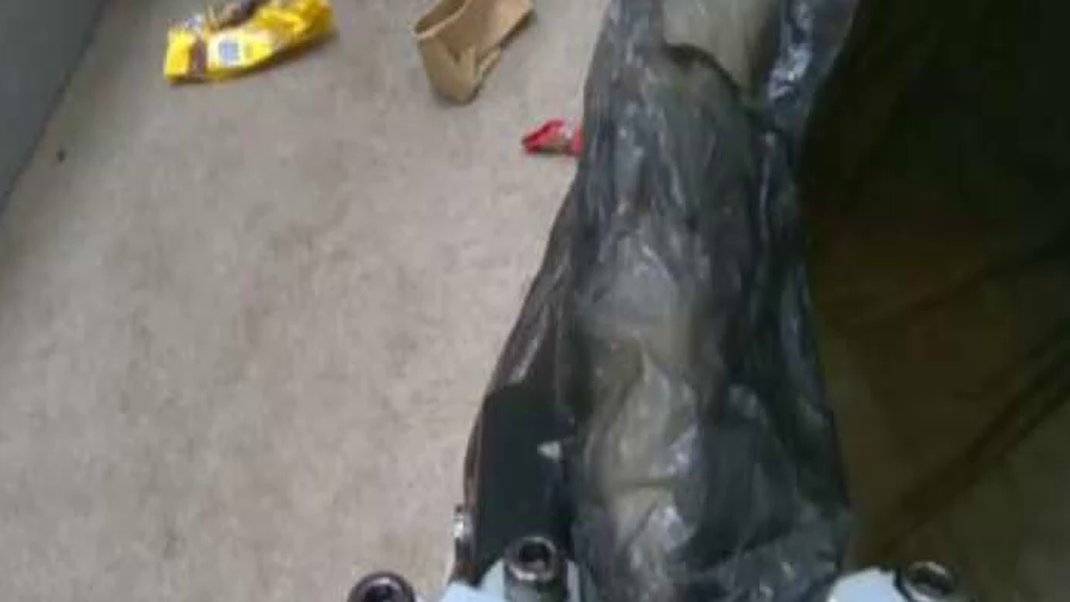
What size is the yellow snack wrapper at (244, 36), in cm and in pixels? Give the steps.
Real size ≈ 18.9 cm
Endpoints: (166, 55), (334, 15)
Apparent size = √((334 − 166)² + (55 − 15)²) = 173 px
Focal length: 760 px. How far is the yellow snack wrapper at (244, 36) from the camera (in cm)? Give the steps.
Depth = focal length × real size ÷ apparent size = 760 × 18.9 ÷ 173 = 83.0 cm
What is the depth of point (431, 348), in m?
0.60
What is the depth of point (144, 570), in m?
0.51
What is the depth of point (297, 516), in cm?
52.1
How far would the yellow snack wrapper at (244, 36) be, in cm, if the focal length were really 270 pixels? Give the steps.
Depth = focal length × real size ÷ apparent size = 270 × 18.9 ÷ 173 = 29.5 cm
